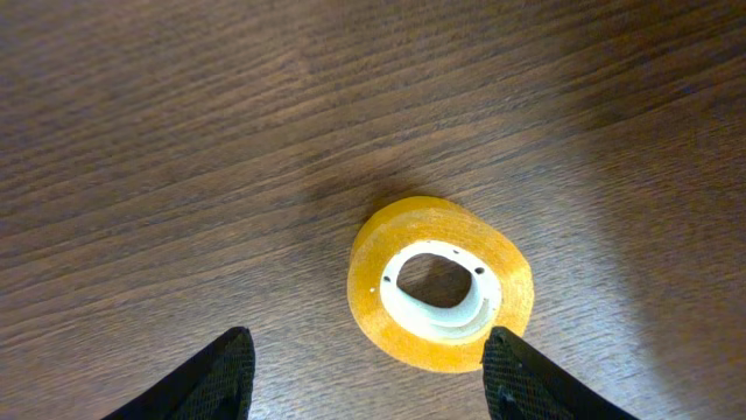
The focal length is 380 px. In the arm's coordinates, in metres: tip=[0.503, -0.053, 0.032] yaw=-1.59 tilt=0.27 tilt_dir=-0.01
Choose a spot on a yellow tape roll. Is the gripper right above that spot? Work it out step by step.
Yellow tape roll: pixel (434, 337)
Where the gripper would land: (370, 309)
Gap right in the picture ~ 0.020 m
Gap up in the picture ~ -0.011 m
Picture right, in the arm's axes = (cos(yaw), sin(yaw)) = (cos(-1.59), sin(-1.59)) = (-0.019, -1.000)
Picture up, in the arm's axes = (-sin(yaw), cos(yaw)) = (1.000, -0.019)
Move = gap right * picture right + gap up * picture up = 0.020 * (-0.019, -1.000) + (-0.011) * (1.000, -0.019) = (-0.011, -0.020) m
New position = tip + move = (0.503, -0.053) + (-0.011, -0.020) = (0.492, -0.073) m
Distance to move = sqrt((-0.011)**2 + (-0.020)**2) = 0.023 m
Lined up (within 0.02 m)? 0.023 >= 0.02, so no
